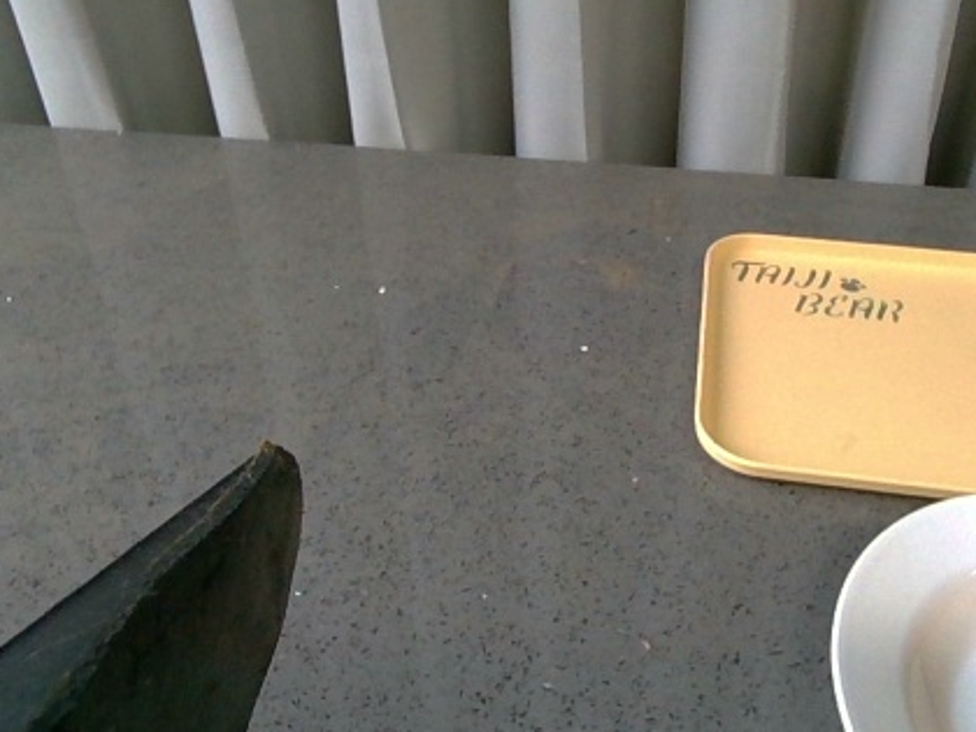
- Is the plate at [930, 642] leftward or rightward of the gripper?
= right
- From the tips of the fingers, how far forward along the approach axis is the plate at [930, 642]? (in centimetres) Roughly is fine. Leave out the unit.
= 16
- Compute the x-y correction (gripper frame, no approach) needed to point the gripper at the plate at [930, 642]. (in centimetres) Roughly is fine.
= right 13 and down 23
